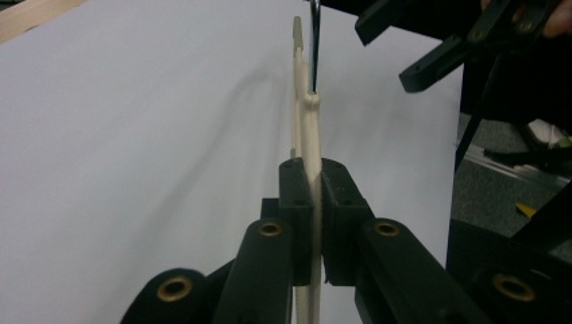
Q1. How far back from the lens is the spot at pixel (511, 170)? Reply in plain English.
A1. From the lens, the spot at pixel (511, 170) is about 1.054 metres away.

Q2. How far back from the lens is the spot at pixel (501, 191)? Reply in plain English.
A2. From the lens, the spot at pixel (501, 191) is about 1.022 metres away.

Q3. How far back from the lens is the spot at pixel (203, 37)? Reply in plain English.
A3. From the lens, the spot at pixel (203, 37) is about 0.371 metres away.

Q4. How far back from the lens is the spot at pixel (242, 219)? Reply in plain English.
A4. From the lens, the spot at pixel (242, 219) is about 0.236 metres away.

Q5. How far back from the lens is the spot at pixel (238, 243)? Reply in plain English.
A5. From the lens, the spot at pixel (238, 243) is about 0.224 metres away.

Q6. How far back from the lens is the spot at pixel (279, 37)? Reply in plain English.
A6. From the lens, the spot at pixel (279, 37) is about 0.392 metres away.

